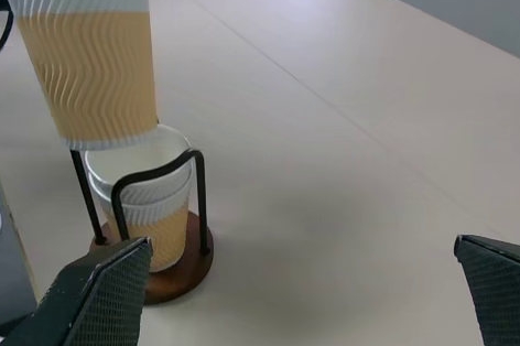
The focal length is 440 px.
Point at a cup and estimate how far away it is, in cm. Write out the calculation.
Location: (83, 18)
Edges: (32, 61), (151, 53)
Apparent size = sqrt((151 - 32)^2 + (61 - 53)^2) = 119 px
Physical size ≈ 6.0 cm
Distance from the camera = focal length * physical size / apparent size = 440 * 6.0 / 119 = 22.2 cm
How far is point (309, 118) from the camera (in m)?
0.536
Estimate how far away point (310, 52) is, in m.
0.672
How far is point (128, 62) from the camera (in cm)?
22.9
